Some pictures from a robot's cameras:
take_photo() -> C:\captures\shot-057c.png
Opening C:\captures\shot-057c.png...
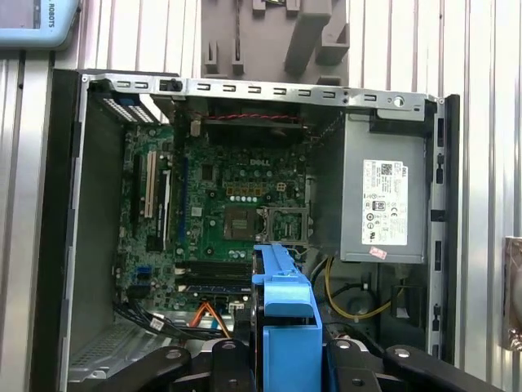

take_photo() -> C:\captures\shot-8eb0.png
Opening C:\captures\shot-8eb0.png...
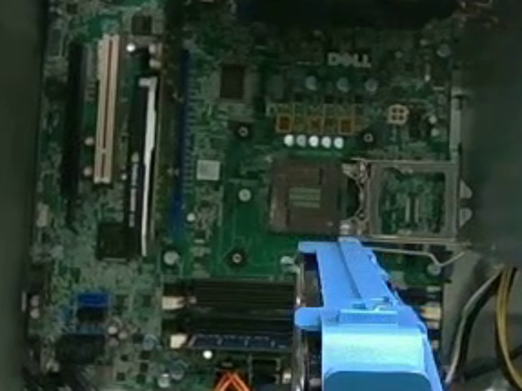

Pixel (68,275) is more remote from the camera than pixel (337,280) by 263mm.
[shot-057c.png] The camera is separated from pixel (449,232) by 284mm.
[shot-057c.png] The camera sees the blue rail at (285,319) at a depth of 119mm.
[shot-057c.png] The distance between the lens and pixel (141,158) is 422mm.
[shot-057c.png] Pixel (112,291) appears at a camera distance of 406mm.
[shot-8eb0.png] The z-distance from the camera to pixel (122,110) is 425mm.
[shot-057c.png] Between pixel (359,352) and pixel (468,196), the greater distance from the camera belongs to pixel (468,196).
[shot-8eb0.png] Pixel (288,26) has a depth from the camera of 423mm.
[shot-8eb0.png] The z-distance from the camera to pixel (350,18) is 371mm.
